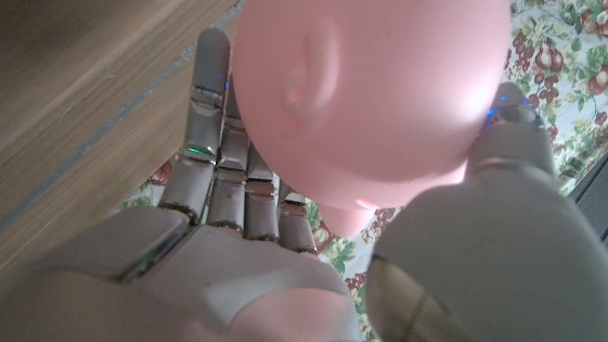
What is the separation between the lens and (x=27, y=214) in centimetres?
31.8

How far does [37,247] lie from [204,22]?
0.434 metres

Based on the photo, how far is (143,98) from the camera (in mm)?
331

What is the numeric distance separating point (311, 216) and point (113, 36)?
0.490 metres

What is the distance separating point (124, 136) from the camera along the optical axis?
1.179 feet

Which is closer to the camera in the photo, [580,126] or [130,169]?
[130,169]

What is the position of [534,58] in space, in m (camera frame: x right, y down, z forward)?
(0.664, -0.298, 0.715)

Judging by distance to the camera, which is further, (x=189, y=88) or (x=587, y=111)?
(x=587, y=111)

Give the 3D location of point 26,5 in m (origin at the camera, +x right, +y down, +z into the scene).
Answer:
(-0.185, -0.101, 0.166)

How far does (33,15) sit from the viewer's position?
173 millimetres

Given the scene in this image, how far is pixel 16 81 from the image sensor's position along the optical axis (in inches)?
7.67

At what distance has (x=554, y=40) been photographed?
725 millimetres

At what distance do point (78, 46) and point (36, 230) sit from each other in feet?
1.020

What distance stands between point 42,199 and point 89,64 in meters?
0.209

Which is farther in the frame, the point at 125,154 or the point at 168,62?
the point at 125,154

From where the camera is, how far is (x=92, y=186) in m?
0.391

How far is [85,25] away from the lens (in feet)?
0.669

